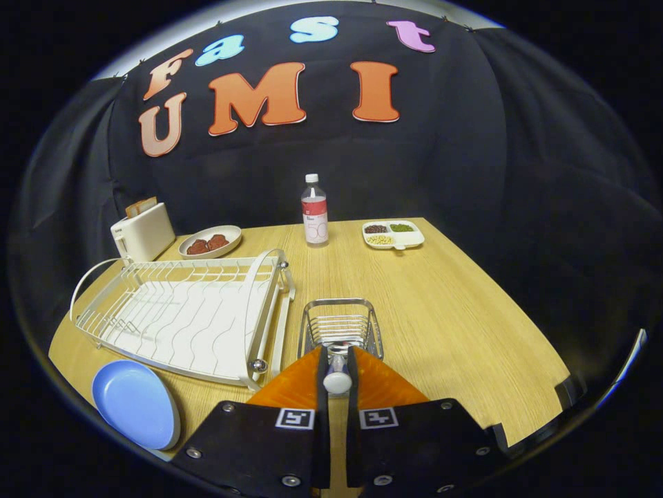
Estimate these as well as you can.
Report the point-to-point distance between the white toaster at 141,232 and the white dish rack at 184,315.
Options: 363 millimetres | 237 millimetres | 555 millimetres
363 millimetres
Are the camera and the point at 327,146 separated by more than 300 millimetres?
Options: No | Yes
Yes
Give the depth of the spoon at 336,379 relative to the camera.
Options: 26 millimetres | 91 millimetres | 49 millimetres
91 millimetres
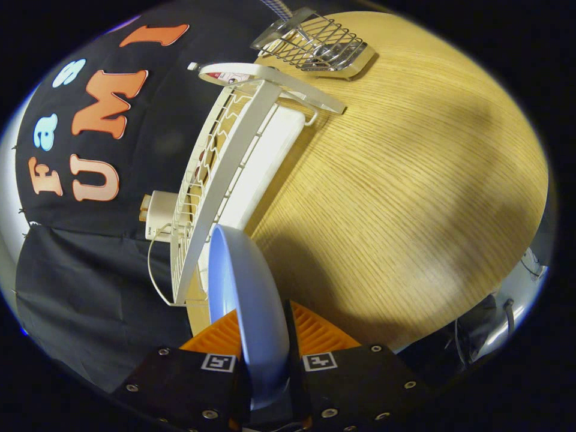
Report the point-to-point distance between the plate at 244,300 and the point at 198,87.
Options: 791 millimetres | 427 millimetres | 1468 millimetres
791 millimetres
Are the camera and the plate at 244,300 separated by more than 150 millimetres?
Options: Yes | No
No
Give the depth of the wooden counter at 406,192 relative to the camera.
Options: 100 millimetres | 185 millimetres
100 millimetres
